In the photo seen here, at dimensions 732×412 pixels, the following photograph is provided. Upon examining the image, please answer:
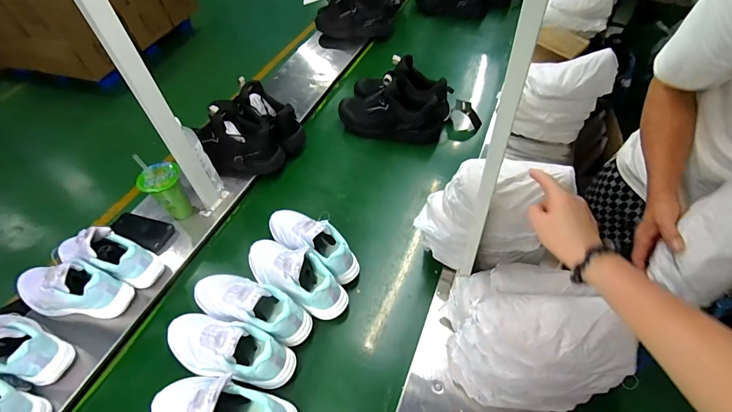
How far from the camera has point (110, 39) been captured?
61.4 cm

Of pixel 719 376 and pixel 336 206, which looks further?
pixel 336 206

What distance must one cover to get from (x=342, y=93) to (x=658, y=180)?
35.95 inches

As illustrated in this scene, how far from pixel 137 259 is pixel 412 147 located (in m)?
0.745

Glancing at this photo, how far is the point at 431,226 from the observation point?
685 millimetres

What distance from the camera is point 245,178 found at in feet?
3.330

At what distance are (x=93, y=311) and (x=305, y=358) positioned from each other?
44.9 centimetres

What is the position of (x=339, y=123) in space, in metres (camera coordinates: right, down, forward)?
(-0.084, -0.264, 1.146)

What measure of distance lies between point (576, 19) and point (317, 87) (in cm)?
88.8

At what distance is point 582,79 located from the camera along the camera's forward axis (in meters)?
0.886

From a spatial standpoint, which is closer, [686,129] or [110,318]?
[686,129]

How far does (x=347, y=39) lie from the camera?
1.404 m

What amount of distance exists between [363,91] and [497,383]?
974mm

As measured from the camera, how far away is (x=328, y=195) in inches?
37.62

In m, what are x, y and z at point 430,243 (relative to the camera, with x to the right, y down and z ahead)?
(0.138, 0.080, 0.758)

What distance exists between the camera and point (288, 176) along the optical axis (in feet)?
3.229

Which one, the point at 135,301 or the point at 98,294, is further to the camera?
the point at 135,301

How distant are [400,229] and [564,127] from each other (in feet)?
1.719

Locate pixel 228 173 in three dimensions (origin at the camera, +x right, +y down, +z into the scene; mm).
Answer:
(-377, -88, 992)

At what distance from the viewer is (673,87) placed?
627mm

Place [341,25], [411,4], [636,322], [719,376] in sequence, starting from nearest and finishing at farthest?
[719,376]
[636,322]
[341,25]
[411,4]

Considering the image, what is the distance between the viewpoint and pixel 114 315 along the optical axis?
2.497 ft

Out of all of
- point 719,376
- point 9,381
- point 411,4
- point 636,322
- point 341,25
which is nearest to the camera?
point 719,376
